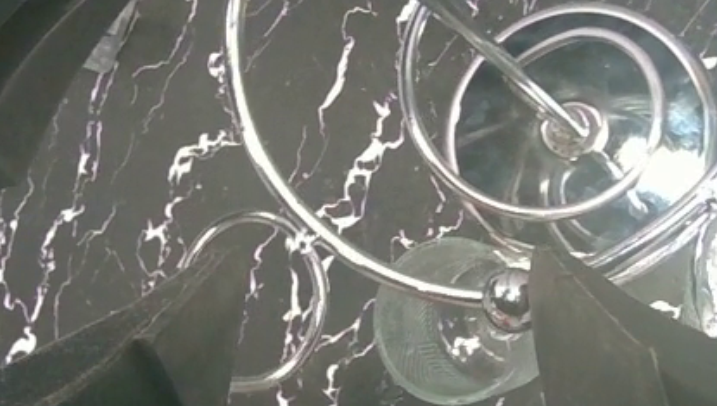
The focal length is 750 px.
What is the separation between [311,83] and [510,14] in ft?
0.442

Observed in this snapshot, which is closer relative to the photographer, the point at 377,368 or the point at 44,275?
the point at 377,368

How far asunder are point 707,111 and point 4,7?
13.55 inches

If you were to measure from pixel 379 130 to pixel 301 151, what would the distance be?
0.181 ft

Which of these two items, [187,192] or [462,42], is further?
[187,192]

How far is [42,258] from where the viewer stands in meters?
0.569

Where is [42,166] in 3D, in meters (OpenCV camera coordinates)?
(-0.240, -0.028, 0.580)

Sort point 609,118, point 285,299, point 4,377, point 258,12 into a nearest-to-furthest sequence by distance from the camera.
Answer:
point 4,377, point 609,118, point 285,299, point 258,12

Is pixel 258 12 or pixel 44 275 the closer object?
pixel 258 12

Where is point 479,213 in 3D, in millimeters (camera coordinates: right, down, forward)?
(72, 6, 440)

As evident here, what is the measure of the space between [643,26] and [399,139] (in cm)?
15.3

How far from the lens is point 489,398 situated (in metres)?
0.409

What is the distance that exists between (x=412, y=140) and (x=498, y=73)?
0.215 feet

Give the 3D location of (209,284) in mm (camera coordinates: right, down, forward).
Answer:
(-24, 13, 125)

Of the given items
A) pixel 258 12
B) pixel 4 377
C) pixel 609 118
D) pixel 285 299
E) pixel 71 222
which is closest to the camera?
pixel 4 377

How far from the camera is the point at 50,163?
0.577m

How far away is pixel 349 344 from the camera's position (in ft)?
1.476

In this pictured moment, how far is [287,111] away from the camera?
489 mm

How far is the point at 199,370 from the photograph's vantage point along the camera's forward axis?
0.118m

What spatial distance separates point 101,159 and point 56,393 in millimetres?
504

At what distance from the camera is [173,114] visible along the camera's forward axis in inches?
20.88

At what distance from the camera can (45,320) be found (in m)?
0.559

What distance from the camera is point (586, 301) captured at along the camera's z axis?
0.108 metres
